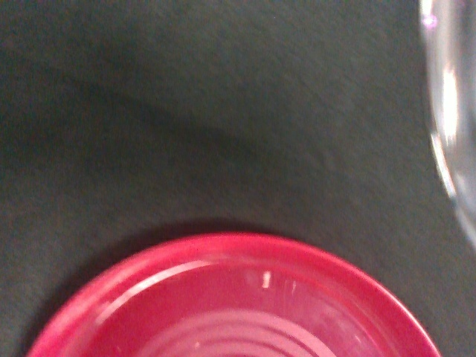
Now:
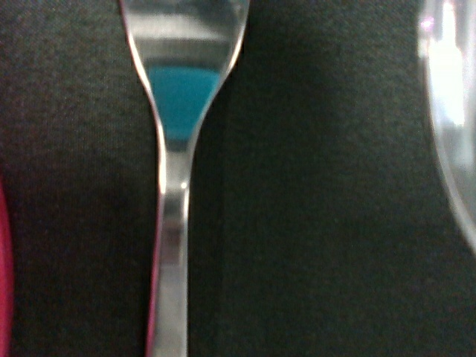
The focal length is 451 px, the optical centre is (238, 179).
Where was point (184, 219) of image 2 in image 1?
out of view
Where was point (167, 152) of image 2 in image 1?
out of view
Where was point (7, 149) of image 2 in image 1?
out of view
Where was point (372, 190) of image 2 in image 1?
out of view
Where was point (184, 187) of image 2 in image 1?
out of view
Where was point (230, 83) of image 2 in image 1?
out of view
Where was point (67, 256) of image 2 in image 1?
out of view
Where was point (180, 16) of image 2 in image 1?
out of view
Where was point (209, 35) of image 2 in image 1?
out of view
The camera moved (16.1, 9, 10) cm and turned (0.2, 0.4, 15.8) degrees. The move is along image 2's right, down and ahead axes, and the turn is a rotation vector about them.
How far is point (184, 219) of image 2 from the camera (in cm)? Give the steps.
Match in image 1: out of view, so can't triangulate
Depth ≈ 9.4 cm
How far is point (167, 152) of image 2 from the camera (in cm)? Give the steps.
Match in image 1: out of view, so can't triangulate
Depth ≈ 9.4 cm
